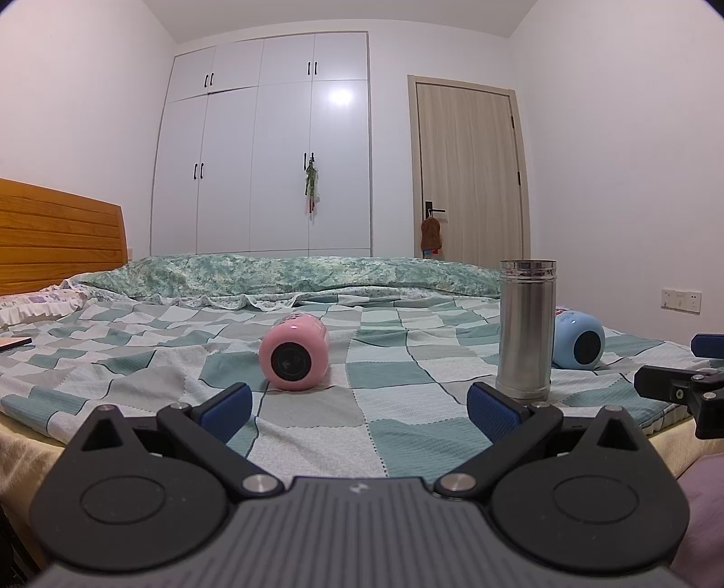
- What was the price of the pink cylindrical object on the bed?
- The photo cannot show that.
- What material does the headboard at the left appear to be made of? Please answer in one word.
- Wood
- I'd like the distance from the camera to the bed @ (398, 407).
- 0.31 m.
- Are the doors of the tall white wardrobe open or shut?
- The wardrobe doors are shut.
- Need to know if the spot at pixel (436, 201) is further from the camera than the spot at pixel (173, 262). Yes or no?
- Yes.
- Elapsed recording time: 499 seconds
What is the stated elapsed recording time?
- 499 seconds
